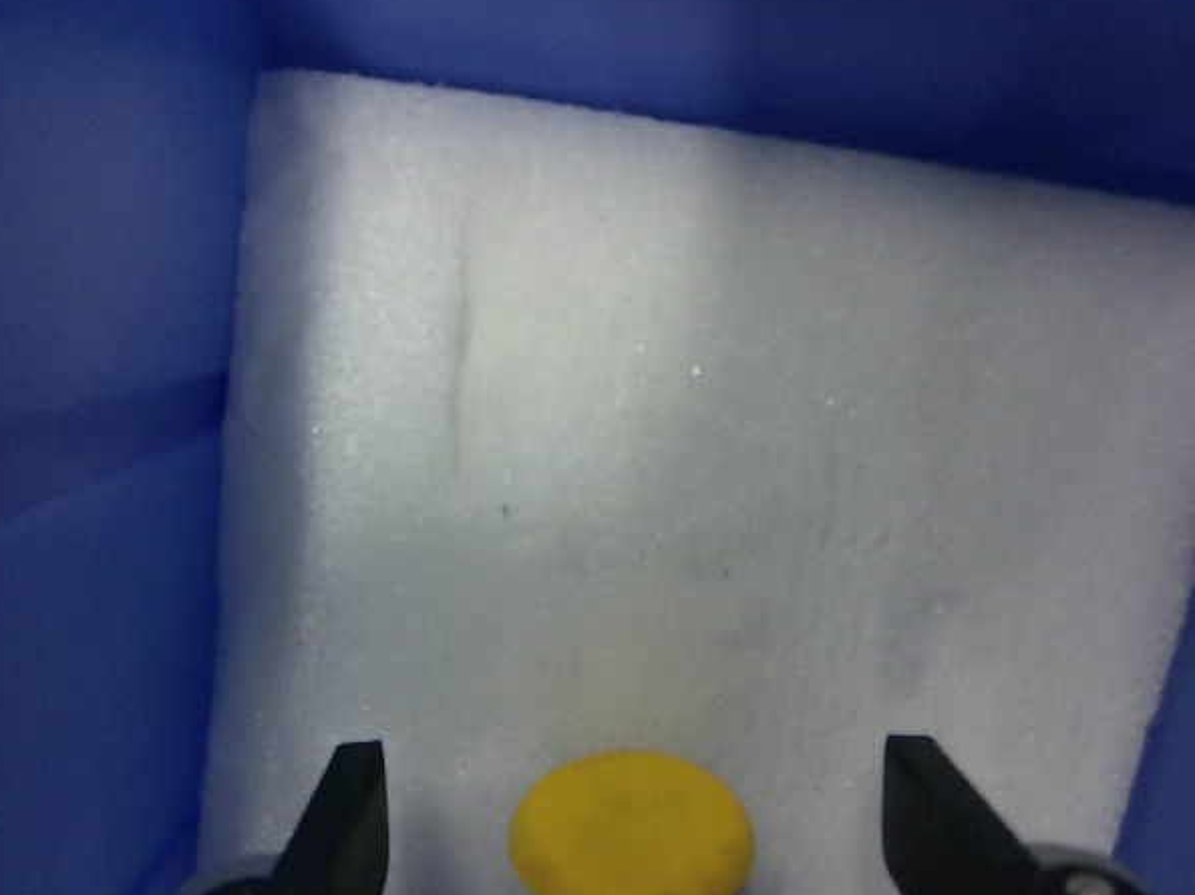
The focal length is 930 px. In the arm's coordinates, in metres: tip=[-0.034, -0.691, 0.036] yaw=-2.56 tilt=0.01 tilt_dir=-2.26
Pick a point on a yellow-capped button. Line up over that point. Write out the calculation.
Yellow-capped button: pixel (624, 833)
Going straight down, the gripper lands at: (629, 774)
Gap right in the image ≈ -0.002 m
Gap up in the image ≈ -0.003 m
Image right, in the arm's axes = (cos(yaw), sin(yaw)) = (cos(-2.56), sin(-2.56)) = (-0.836, -0.549)
Image up, in the arm's axes = (-sin(yaw), cos(yaw)) = (0.549, -0.836)
Move = gap right × image right + gap up × image up = -0.002 × (-0.836, -0.549) + (-0.003) × (0.549, -0.836) = (0.000, 0.004) m
New position = tip + move = (-0.034, -0.691) + (0.000, 0.004) = (-0.034, -0.687) m
Length of the move = √(0.000² + 0.004²) = 0.004 m
Lined up before moving (within 0.02 m)? 0.004 < 0.02, so yes
